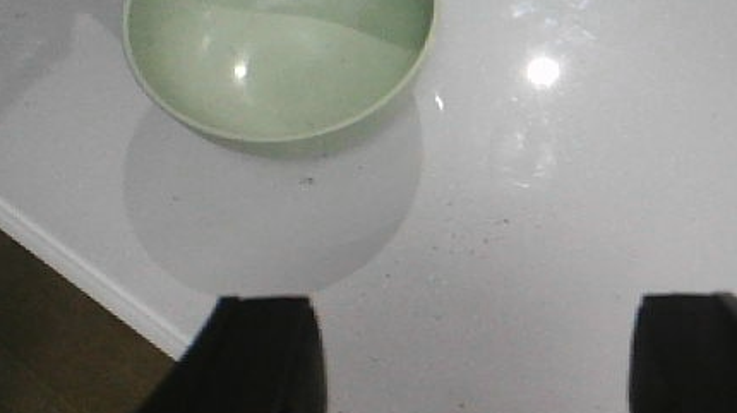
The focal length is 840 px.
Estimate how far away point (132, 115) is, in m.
0.40
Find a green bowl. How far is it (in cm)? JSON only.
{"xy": [281, 9], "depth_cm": 42.0}
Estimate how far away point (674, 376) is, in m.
0.09
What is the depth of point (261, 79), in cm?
40.2
